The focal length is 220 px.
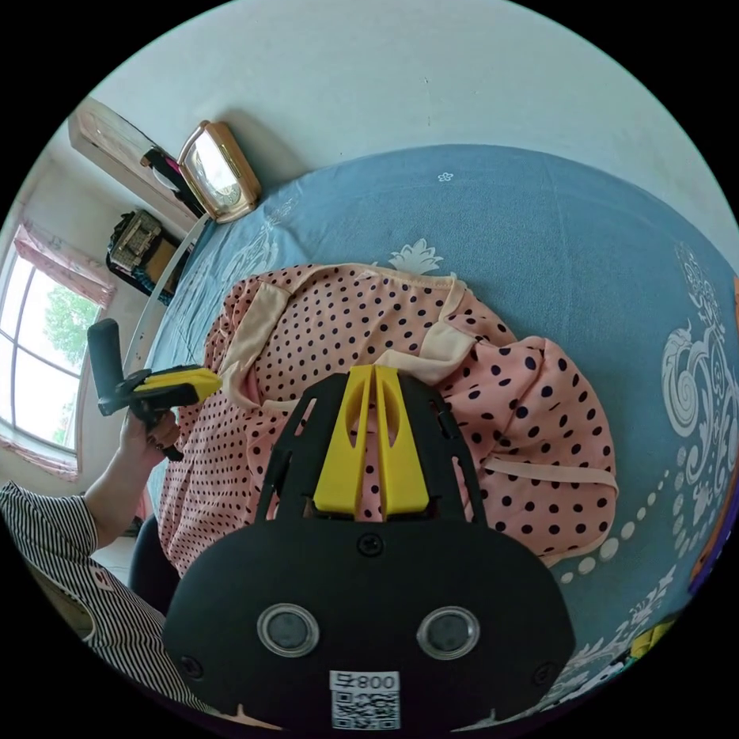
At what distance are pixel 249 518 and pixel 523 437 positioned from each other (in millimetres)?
308

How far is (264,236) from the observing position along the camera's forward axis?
18.71 inches

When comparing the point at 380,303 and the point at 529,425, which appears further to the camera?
the point at 380,303

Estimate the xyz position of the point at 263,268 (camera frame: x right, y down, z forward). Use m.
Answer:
(-0.229, -0.217, 0.418)

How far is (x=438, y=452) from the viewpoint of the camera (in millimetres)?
73

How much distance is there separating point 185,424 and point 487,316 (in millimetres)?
548

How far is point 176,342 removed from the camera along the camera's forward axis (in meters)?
0.581

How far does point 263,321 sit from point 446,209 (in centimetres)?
31.6

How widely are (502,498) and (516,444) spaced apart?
1.89 inches

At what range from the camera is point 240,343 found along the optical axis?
12.58 inches

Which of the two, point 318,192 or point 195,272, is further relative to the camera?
point 195,272

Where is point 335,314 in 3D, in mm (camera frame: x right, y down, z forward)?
(-43, -68, 270)

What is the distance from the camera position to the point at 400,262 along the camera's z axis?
25.6cm

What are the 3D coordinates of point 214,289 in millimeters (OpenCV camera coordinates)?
(-450, -232, 531)

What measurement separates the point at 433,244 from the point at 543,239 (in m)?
0.135

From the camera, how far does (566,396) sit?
0.110m

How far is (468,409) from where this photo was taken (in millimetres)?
134

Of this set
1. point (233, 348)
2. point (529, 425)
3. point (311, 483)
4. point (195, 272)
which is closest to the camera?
point (311, 483)

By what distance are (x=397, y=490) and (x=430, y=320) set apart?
18.4cm

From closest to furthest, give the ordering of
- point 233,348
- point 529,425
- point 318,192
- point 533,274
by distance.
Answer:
point 529,425 → point 533,274 → point 233,348 → point 318,192

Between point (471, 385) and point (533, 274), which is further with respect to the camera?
point (533, 274)

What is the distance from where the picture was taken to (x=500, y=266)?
0.650ft

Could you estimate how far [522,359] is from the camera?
0.116 m
